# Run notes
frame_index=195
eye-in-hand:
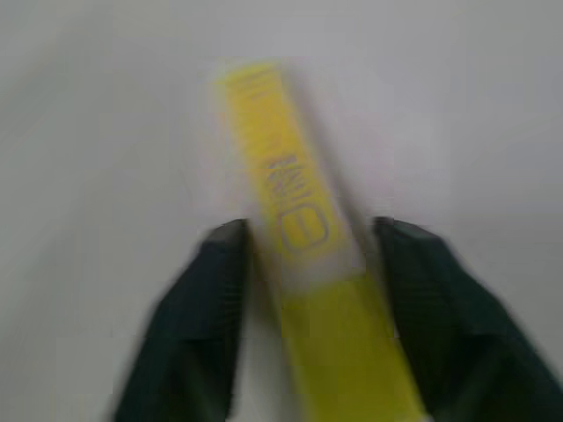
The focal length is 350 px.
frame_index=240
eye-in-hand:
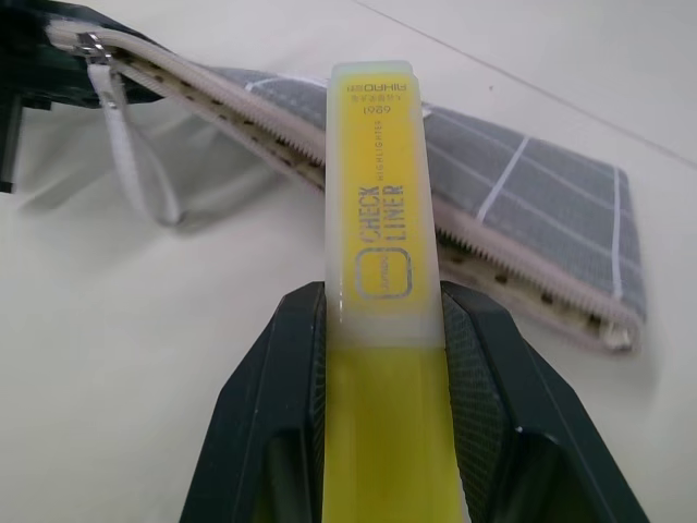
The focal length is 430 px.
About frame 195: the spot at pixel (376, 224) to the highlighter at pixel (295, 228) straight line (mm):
22
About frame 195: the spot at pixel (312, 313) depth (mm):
85
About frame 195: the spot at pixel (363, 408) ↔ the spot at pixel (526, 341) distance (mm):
36
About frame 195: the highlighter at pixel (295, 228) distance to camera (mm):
94
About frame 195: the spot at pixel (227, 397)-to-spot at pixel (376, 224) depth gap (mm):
25
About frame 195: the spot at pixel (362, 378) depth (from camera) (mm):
78
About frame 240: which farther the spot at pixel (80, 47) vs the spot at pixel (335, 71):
spot at pixel (80, 47)
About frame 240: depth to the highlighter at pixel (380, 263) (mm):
93
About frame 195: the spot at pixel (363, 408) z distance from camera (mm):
76
